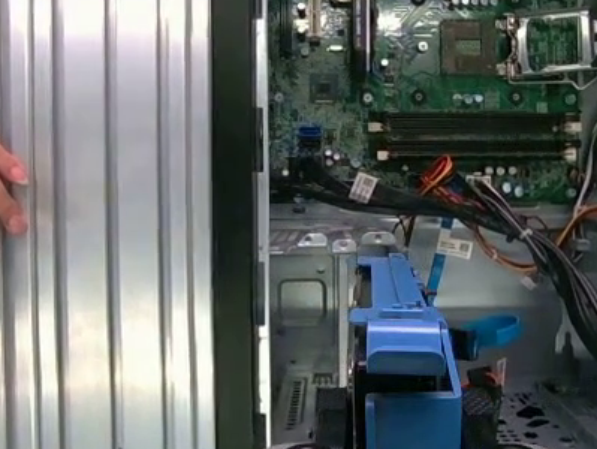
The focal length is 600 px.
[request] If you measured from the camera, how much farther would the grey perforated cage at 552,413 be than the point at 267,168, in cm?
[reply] 12 cm
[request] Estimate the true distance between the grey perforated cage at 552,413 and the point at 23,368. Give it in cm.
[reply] 40 cm
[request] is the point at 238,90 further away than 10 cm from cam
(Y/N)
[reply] Y
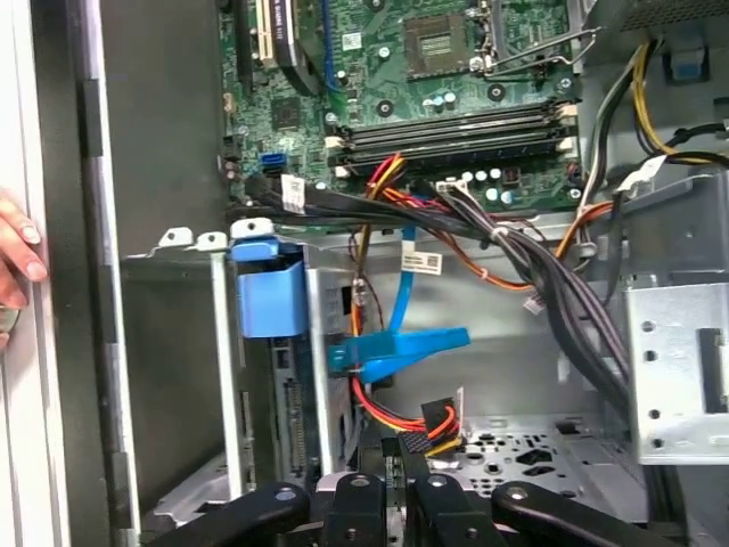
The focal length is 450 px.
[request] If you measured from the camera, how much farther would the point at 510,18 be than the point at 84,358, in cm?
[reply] 12 cm
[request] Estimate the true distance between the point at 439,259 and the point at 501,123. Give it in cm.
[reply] 10 cm
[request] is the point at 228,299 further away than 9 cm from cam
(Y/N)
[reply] Y
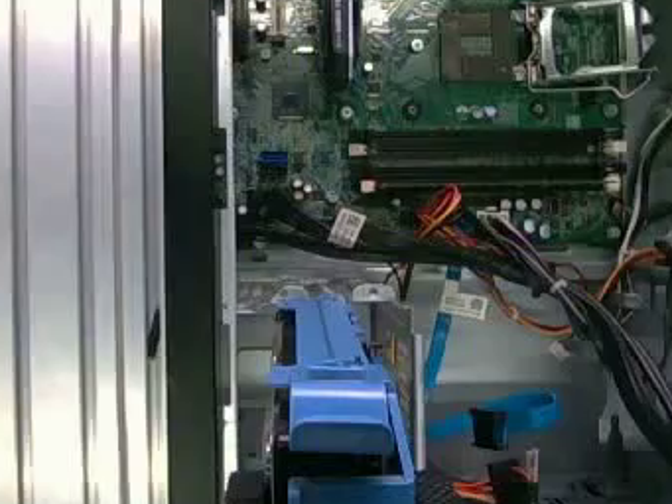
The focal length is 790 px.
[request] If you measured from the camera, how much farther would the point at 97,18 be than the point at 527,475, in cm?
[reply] 15 cm
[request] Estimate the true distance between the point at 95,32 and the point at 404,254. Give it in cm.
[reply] 24 cm
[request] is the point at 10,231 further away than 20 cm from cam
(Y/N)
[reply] Y
